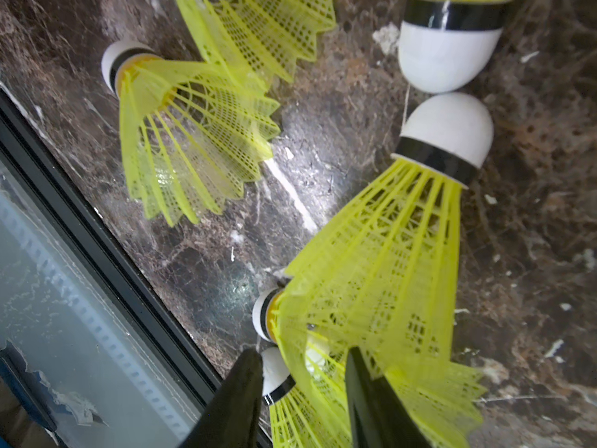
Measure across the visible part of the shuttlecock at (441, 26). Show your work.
Real size ≈ 2.5 cm
Opposite edges: (404, 18), (498, 39)
Size in pixels = √((498 − 404)² + (39 − 18)²) = 96 px
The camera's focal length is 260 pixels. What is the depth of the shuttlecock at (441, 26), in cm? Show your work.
Distance = focal length × real size / size in pixels = 260 × 2.5 / 96 = 6.8 cm
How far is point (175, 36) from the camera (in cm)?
12.5
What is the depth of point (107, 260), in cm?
21.5
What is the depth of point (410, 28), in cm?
7.4
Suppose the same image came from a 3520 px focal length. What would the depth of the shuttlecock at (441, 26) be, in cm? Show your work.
Distance = focal length × real size / size in pixels = 3520 × 2.5 / 96 = 91.7 cm
